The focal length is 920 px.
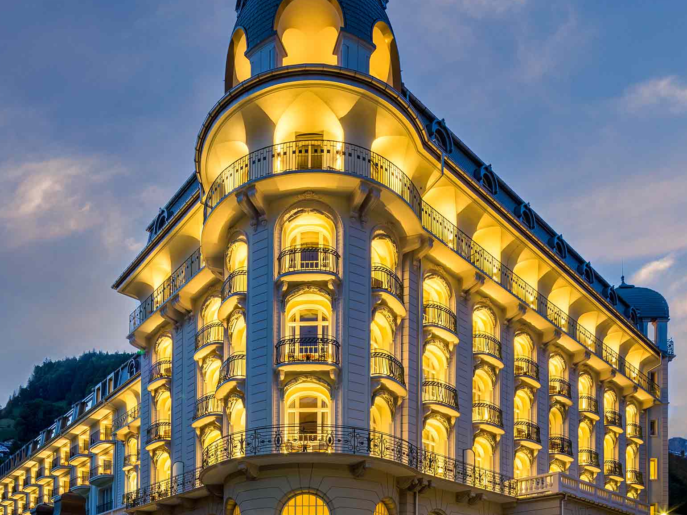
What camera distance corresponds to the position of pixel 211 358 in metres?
43.6

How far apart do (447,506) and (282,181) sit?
55.9 feet

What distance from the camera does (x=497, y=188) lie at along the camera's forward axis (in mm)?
50576

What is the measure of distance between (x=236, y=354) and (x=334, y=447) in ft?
21.6

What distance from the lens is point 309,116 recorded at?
38710mm

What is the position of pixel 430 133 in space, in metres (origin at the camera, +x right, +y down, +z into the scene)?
(4.10, -5.83, 44.03)

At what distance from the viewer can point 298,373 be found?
3633cm

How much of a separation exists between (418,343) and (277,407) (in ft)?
27.6

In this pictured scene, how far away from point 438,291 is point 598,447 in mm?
23250

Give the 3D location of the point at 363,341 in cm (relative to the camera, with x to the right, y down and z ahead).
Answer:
(79, 340, 3737)

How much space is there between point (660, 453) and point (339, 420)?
45691 mm

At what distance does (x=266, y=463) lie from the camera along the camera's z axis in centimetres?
3467

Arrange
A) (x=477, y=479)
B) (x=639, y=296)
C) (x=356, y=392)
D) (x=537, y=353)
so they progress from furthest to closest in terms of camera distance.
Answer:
1. (x=639, y=296)
2. (x=537, y=353)
3. (x=477, y=479)
4. (x=356, y=392)

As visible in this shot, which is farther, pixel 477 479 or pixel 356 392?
pixel 477 479

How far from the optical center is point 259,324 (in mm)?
37675

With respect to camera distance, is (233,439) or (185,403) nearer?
(233,439)

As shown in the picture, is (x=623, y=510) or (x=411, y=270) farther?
(x=623, y=510)

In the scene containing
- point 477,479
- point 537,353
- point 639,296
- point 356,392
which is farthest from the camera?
point 639,296

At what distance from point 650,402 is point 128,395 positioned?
4004 cm

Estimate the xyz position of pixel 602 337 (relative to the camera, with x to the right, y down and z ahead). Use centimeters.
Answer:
(1840, 569, 6627)

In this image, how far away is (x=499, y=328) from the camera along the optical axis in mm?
50089

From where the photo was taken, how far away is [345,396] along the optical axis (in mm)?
36107

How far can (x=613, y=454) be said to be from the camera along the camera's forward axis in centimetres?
6486
